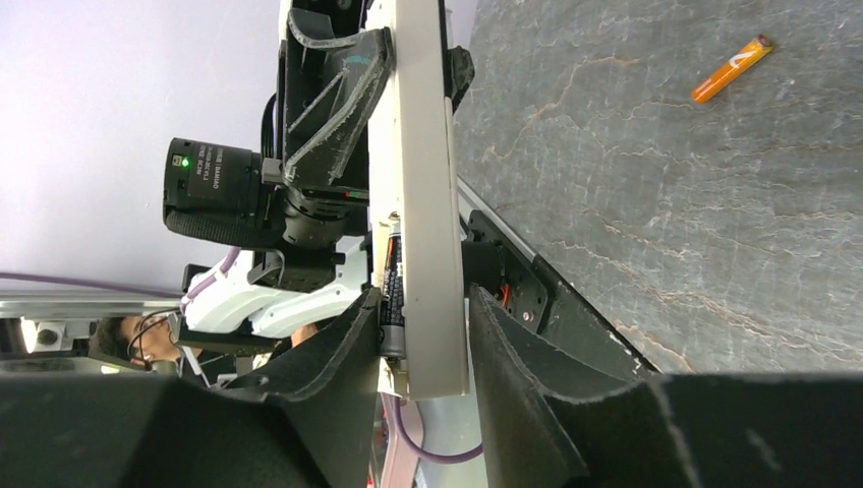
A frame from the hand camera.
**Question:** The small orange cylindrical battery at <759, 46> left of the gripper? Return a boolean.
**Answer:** False

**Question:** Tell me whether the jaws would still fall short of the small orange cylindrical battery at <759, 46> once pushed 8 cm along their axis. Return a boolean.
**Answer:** True

